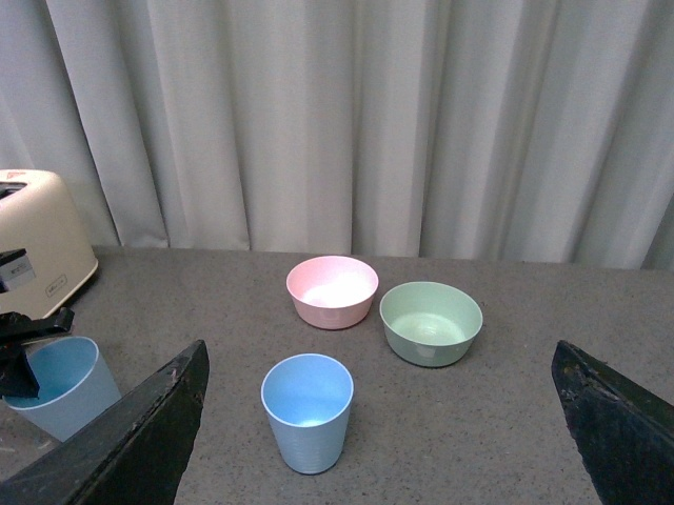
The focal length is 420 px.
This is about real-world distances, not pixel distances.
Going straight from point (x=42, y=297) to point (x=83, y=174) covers 22.2 cm.
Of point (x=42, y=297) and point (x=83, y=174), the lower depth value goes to point (x=42, y=297).
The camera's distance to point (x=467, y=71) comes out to 57.2 cm.
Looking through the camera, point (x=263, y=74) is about 56.5 cm away.
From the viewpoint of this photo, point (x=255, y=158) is 63.3 cm away.
